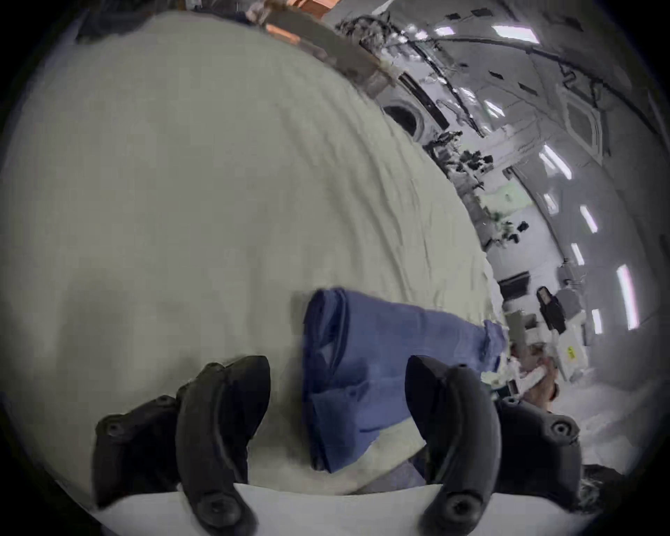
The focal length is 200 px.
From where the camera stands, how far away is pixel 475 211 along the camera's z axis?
447.5 centimetres

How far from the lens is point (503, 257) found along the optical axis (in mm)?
3773

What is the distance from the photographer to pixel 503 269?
3.794 metres

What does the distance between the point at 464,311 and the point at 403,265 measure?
273 millimetres

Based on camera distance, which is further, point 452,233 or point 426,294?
point 452,233

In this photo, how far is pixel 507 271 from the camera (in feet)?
12.251

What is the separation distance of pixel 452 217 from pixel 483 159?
14.771 ft

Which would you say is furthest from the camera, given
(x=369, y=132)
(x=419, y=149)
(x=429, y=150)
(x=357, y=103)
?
(x=429, y=150)

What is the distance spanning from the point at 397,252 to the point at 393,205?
0.249ft

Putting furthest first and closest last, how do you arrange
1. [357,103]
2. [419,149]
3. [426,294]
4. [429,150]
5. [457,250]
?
[429,150] → [419,149] → [457,250] → [357,103] → [426,294]

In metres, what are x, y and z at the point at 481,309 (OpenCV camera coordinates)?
(0.465, 0.129, 0.517)

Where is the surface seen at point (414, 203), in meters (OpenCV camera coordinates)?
(0.148, -0.122, 0.338)

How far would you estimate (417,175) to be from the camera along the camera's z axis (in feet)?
1.458

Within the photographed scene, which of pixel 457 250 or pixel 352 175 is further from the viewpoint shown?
pixel 457 250

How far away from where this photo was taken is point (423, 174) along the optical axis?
50.0cm

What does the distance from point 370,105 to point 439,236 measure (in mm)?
438

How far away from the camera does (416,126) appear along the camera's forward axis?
1202 mm

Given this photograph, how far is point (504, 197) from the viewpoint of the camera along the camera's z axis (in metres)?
3.808

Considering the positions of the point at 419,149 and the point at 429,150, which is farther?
the point at 429,150

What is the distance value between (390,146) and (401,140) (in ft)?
0.643

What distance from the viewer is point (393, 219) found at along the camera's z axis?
0.252 m

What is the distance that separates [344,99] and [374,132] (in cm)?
9.9

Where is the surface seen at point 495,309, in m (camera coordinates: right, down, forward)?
(0.677, 0.172, 0.650)
